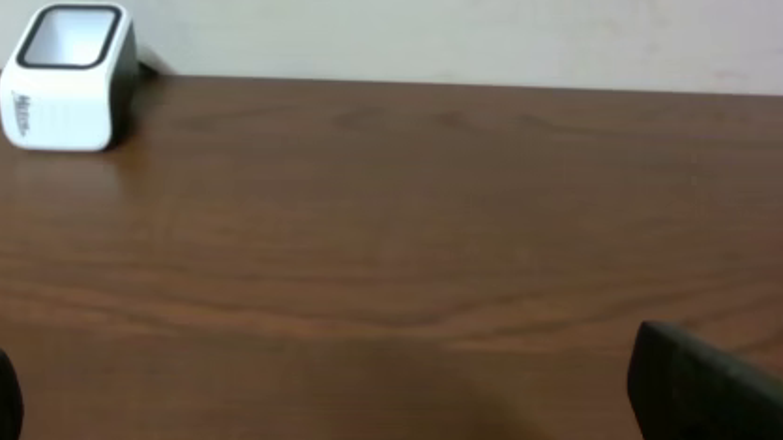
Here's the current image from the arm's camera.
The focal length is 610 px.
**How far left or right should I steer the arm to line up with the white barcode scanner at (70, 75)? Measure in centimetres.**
18.4 centimetres left.

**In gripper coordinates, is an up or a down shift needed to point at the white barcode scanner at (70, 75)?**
Down.

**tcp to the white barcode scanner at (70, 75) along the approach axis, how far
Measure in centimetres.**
Roughly 37.7 centimetres.

